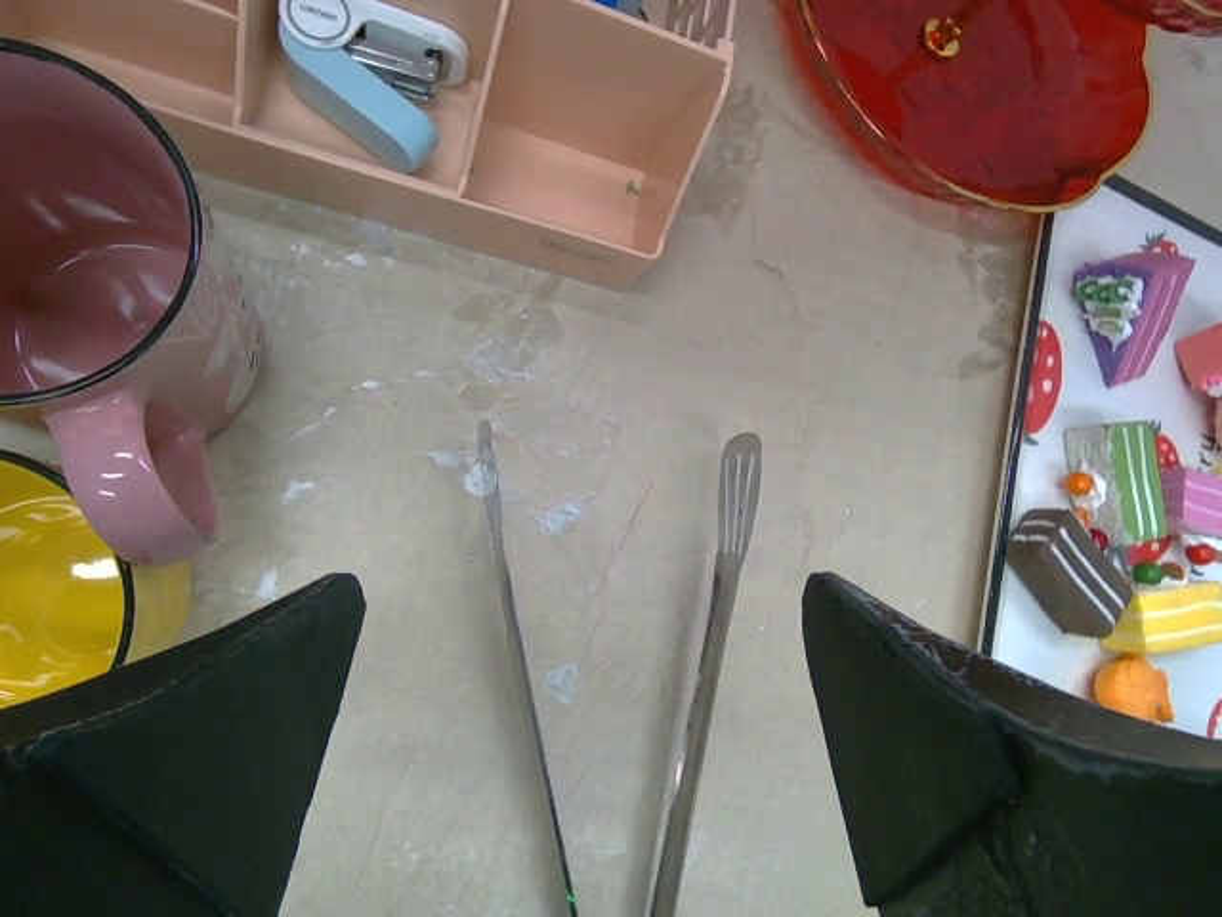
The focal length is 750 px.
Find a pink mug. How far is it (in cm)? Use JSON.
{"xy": [96, 344], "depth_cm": 26.9}
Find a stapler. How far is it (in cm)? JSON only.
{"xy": [363, 58], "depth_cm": 27.0}
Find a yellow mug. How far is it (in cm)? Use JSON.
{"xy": [58, 593], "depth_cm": 25.6}
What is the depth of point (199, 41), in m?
0.256
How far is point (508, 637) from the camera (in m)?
0.311
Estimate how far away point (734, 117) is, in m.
0.374
